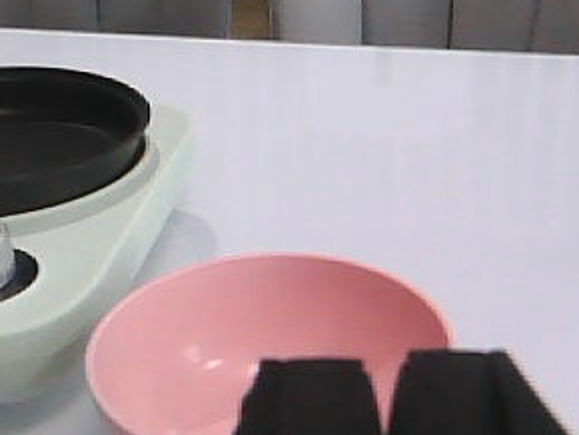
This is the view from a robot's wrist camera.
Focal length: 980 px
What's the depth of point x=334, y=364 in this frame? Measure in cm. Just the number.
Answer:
11.3
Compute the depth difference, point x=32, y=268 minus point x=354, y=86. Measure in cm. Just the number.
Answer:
-39.3
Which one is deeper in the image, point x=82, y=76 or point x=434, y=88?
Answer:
point x=434, y=88
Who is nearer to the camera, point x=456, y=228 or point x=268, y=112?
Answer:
point x=456, y=228
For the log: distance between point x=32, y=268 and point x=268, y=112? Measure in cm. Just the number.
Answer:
35.9
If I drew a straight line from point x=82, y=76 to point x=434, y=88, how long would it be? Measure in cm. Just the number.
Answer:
32.9
